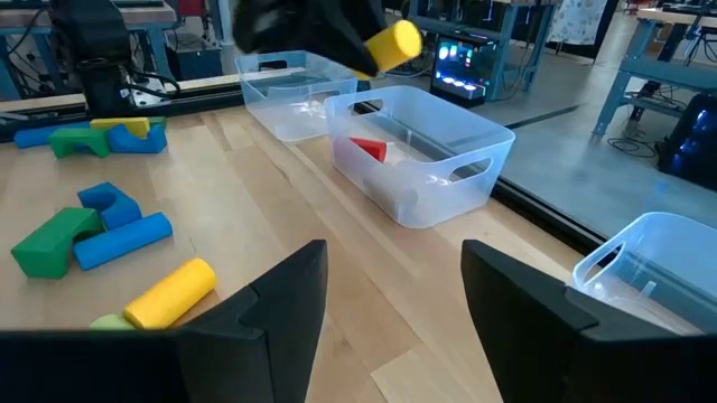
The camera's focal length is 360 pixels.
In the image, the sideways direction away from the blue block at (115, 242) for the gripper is right.
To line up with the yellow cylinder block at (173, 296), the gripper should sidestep left.
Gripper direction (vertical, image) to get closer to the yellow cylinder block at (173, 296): down.
